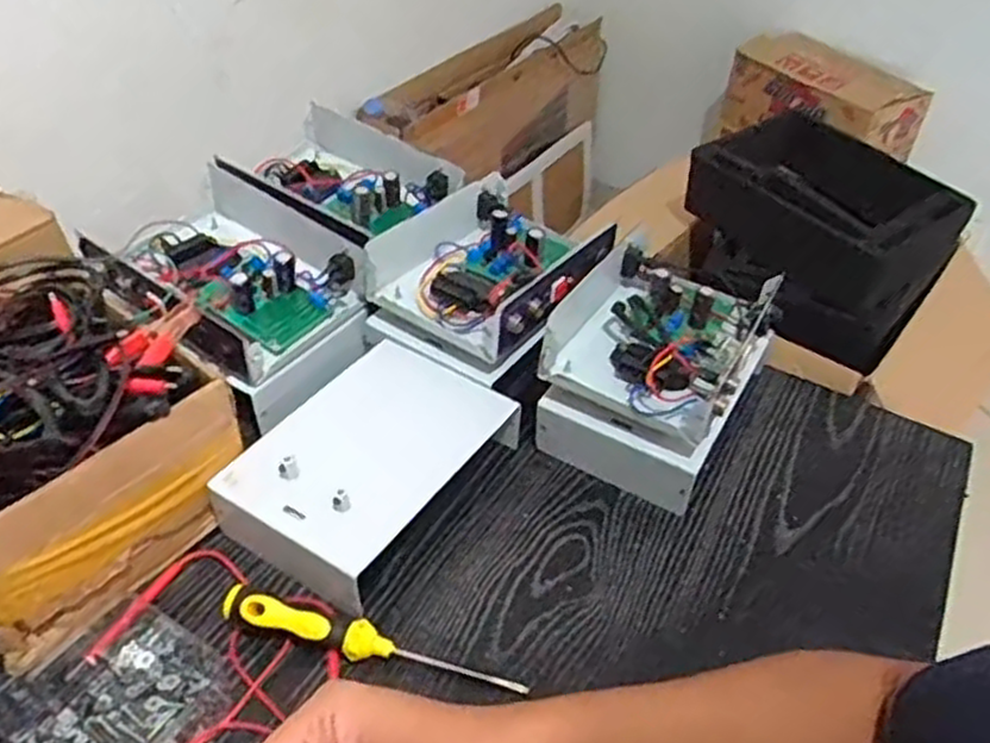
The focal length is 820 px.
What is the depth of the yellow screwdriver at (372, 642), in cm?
56.7
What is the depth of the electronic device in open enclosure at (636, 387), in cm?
73.7
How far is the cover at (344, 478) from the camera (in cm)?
66.0
